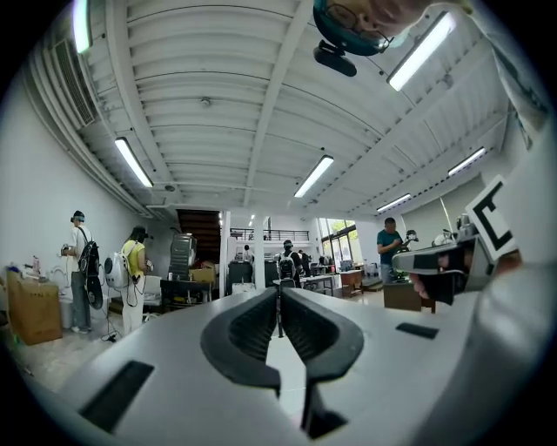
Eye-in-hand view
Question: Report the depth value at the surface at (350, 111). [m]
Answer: About 1.31 metres from the camera.

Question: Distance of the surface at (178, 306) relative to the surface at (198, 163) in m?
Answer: About 2.84 metres apart.

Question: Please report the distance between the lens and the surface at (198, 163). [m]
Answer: I'd say 2.07 metres.

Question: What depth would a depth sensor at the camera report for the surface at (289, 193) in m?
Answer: The depth is 3.14 metres.

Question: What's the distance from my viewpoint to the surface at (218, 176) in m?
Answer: 2.48 metres from the camera.

